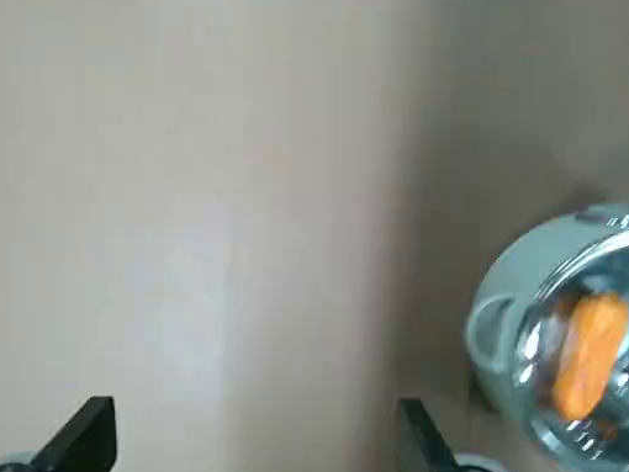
Left or right: where is the pot at (506, 328) relative to the jaws? Format: JSON
Answer:
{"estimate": "right"}
What is the depth gap between the gripper fingertips and the pot at (506, 328), along the approach direction only in centimetres? No need to be exact. Format: JSON
Answer:
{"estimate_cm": 26}
